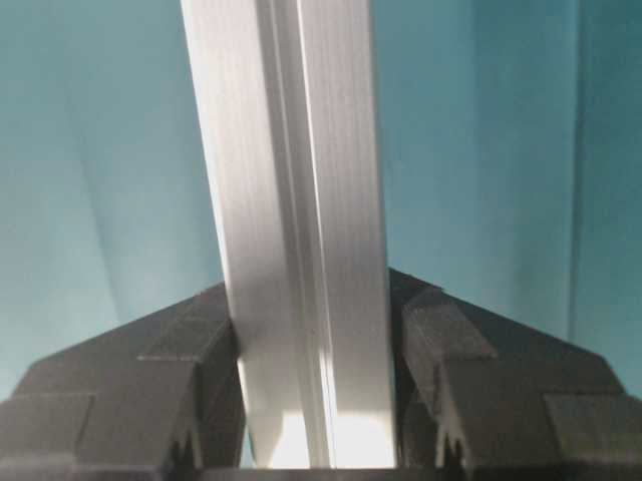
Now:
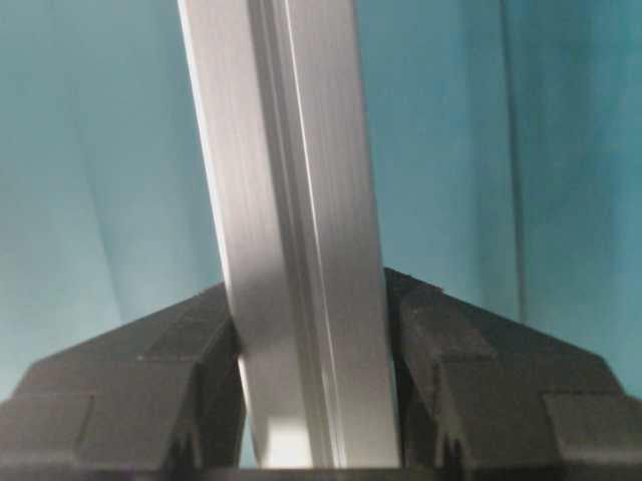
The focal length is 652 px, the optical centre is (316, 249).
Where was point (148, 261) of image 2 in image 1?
[151, 255]
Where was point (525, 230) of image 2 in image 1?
[579, 230]
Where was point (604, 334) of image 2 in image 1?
out of view
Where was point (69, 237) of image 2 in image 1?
[62, 228]
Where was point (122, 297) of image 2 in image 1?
[122, 295]
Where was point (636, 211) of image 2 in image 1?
out of view
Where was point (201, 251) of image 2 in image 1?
[209, 245]
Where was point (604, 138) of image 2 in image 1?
out of view
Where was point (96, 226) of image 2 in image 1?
[92, 216]
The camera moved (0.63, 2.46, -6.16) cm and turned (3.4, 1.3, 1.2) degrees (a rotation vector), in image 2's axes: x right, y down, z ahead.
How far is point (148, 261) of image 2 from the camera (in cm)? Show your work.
Match in image 1: (151, 255)
Lens distortion: small
Corrected for the turn = (151, 255) rotated by (-3.4, -1.3, -1.2) degrees = (135, 298)
Parallax in y = 298 - 261 = 37 px
Pixels from centre = 298 - 249 = 49 px
Depth = (focal length × move down - pixels from centre × move ahead) / parallax = (652 × 2.46 - 49 × (-6.16)) / 37 = (1603.92 - (-301.84)) / 37 = 1905.76 / 37 = 51.5 cm
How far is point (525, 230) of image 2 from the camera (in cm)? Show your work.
Match in image 1: (579, 230)
Lens distortion: small
Corrected for the turn = (579, 230) rotated by (-3.4, -1.3, -1.2) degrees = (562, 263)
Parallax in x = 562 - 525 = 37 px
Pixels from centre = 562 - 316 = 246 px
Depth = (focal length × move right - pixels from centre × move ahead) / parallax = (652 × 0.63 - 246 × (-6.16)) / 37 = (410.76 - (-1515.36)) / 37 = 1926.12 / 37 = 52.1 cm
